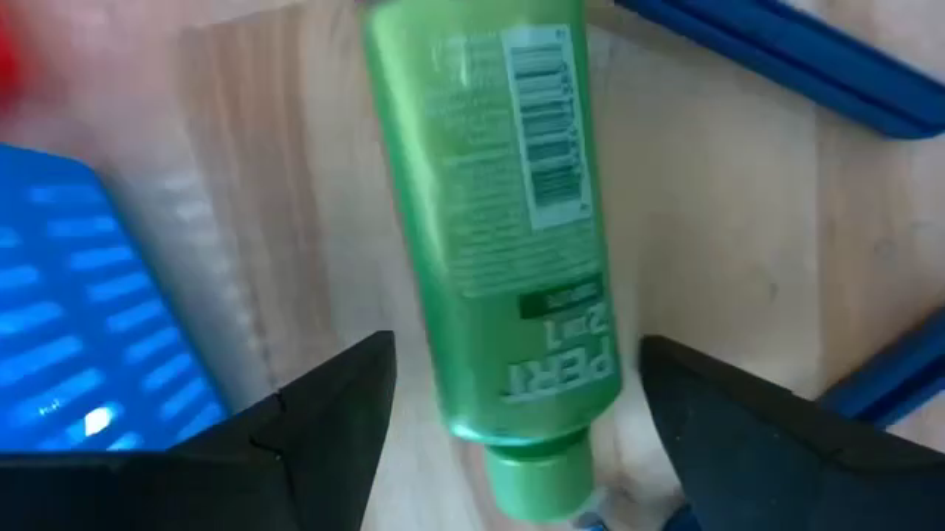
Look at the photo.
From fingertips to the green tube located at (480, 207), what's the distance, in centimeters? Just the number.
4.2

